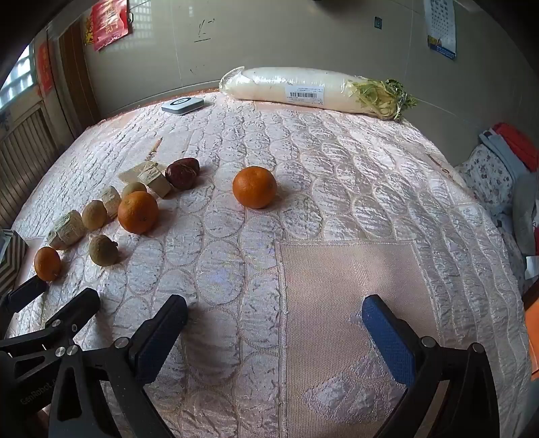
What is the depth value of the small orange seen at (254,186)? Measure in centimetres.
13.9 cm
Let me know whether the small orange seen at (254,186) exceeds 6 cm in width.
Nope
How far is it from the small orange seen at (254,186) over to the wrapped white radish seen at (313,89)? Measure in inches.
9.3 in
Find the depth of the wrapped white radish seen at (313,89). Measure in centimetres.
25.3 cm
